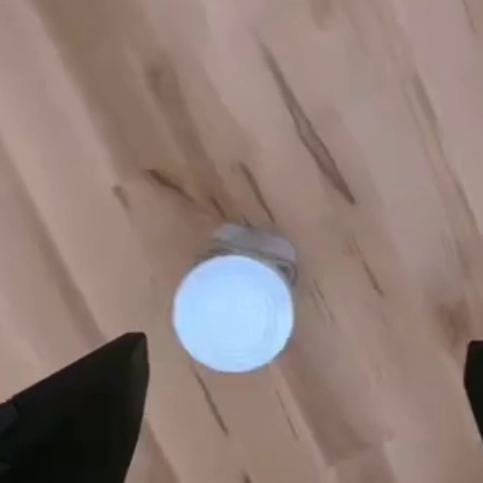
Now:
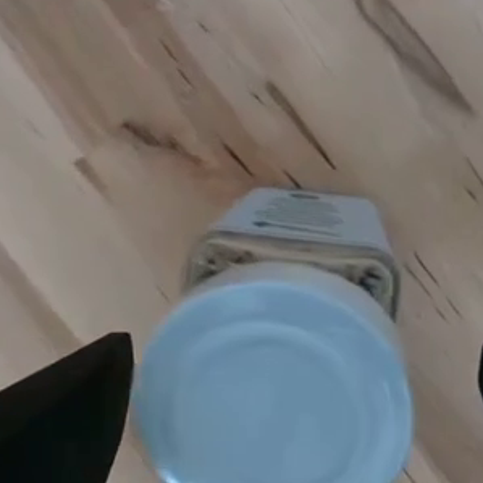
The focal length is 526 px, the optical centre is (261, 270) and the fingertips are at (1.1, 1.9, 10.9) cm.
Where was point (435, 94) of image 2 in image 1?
[335, 189]
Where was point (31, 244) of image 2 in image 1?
[70, 235]
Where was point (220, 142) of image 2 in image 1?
[207, 192]
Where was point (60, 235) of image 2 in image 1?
[91, 231]
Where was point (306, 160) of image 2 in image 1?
[256, 212]
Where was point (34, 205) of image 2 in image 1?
[78, 210]
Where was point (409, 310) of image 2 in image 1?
[304, 313]
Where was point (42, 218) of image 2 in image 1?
[82, 219]
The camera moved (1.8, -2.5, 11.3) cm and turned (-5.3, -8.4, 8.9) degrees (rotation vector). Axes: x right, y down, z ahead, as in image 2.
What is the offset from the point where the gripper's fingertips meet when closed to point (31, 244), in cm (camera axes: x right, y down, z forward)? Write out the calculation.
In image 1: (70, 235)
Lens distortion: small
Corrected for the turn = (70, 235) rotated by (5.3, 8.4, -8.9) degrees = (145, 212)
Disparity in x = 145 - 31 = 114 px
Pixels from centre = 145 - 261 = -116 px
Depth = (focal length * move right - pixels from centre * move ahead) / disparity = (526 * 1.8 - (-116) * 11.3) / 114 = (946.8 - (-1310.8)) / 114 = 2257.6 / 114 = 19.8 cm
Right of the camera = (x - centre x) * depth / focal length = (31 - 261) * 19.8 / 526 = -8.7 cm
Down from the camera = (y - centre y) * depth / focal length = (244 - 270) * 19.8 / 526 = -1.0 cm
From the fingertips = (right, down, depth) - fingertips = (-8.7, -1.0, 19.8) - (1.1, 1.9, 10.9) = (-9.8, -2.9, 8.9) cm
Is that point where the fingertips would close? no
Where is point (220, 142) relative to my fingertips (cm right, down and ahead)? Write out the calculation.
In image 1: (207, 192)
Lens distortion: small
Corrected for the turn = (207, 192) rotated by (5.3, 8.4, -8.9) degrees = (268, 146)
Disparity in x = 268 - 220 = 48 px
Pixels from centre = 268 - 261 = 7 px
Depth = (focal length * move right - pixels from centre * move ahead) / disparity = (526 * 1.8 - 7 * 11.3) / 48 = (946.8 - 79.1) / 48 = 867.7 / 48 = 18.1 cm
Right of the camera = (x - centre x) * depth / focal length = (220 - 261) * 18.1 / 526 = -1.4 cm
Down from the camera = (y - centre y) * depth / focal length = (142 - 270) * 18.1 / 526 = -4.4 cm
From the fingertips = (right, down, depth) - fingertips = (-1.4, -4.4, 18.1) - (1.1, 1.9, 10.9) = (-2.5, -6.3, 7.2) cm
Is that point where the fingertips would close? no
